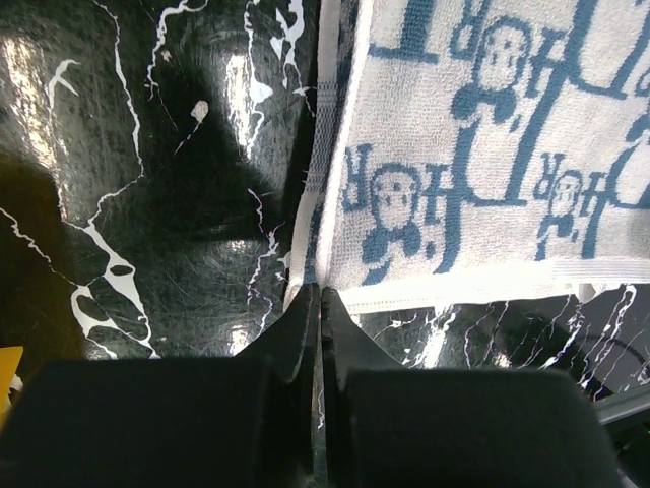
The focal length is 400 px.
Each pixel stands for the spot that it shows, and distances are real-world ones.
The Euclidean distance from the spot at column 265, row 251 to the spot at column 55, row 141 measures 81 millimetres.
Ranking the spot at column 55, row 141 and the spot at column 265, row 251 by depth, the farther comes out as the spot at column 265, row 251.
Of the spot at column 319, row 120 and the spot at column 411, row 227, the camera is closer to the spot at column 319, row 120.
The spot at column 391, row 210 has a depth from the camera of 166 millimetres.
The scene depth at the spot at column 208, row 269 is 160 millimetres.
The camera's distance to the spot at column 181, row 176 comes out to 138 millimetres.
